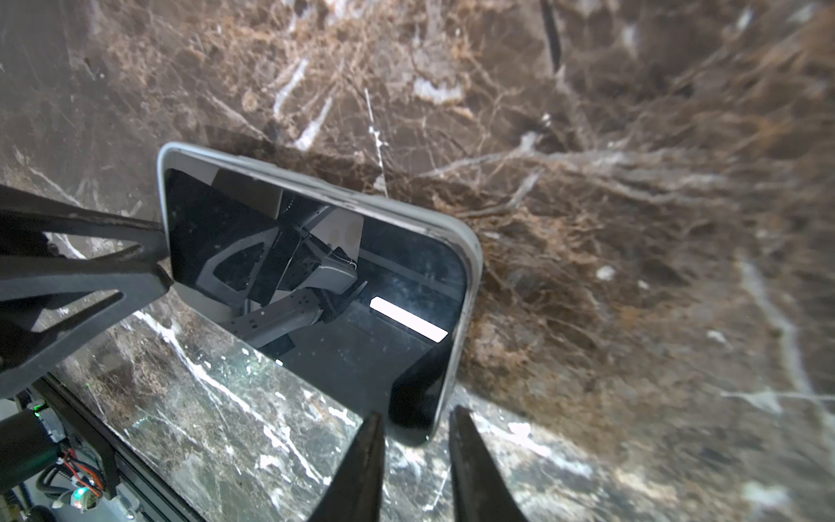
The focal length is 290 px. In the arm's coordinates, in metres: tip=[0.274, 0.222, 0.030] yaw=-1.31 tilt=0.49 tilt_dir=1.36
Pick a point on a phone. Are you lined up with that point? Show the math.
Phone: at (337, 276)
Spot straight below the gripper: (424, 409)
Offset right in the image ~ -0.031 m
Offset up in the image ~ 0.041 m
Image right, in the arm's axes = (cos(yaw), sin(yaw)) = (cos(-1.31), sin(-1.31)) = (0.258, -0.966)
Image up, in the arm's axes = (-sin(yaw), cos(yaw)) = (0.966, 0.258)
Move = offset right * image right + offset up * image up = -0.031 * (0.258, -0.966) + 0.041 * (0.966, 0.258) = (0.032, 0.041) m
Target = tip + move = (0.274, 0.222) + (0.032, 0.041) = (0.306, 0.263) m
Length of the move = sqrt(0.032**2 + 0.041**2) = 0.052 m
Lined up (within 0.02 m)? 0.052 >= 0.02, so no
